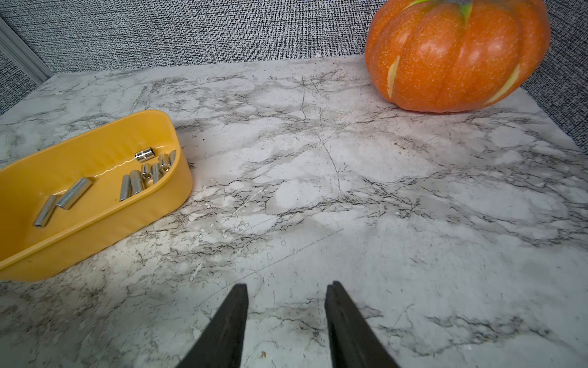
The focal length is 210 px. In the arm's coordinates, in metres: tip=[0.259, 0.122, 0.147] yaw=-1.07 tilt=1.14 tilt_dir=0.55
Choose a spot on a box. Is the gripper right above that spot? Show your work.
Box: pixel (96, 229)
Spot straight below the gripper: (302, 327)
Error right in the image ~ -0.224 m
Error up in the image ~ 0.080 m
Image right, in the arm's axes = (cos(yaw), sin(yaw)) = (cos(-1.07), sin(-1.07)) = (0.480, -0.877)
Image up, in the arm's axes = (-sin(yaw), cos(yaw)) = (0.877, 0.480)
Move = error right * image right + error up * image up = -0.224 * (0.480, -0.877) + 0.080 * (0.877, 0.480) = (-0.037, 0.235) m
New position = tip + move = (0.259, 0.122) + (-0.037, 0.235) = (0.222, 0.357) m
Length of the move = sqrt((-0.037)**2 + 0.235**2) = 0.238 m
Lined up (within 0.02 m)? 0.238 >= 0.02, so no
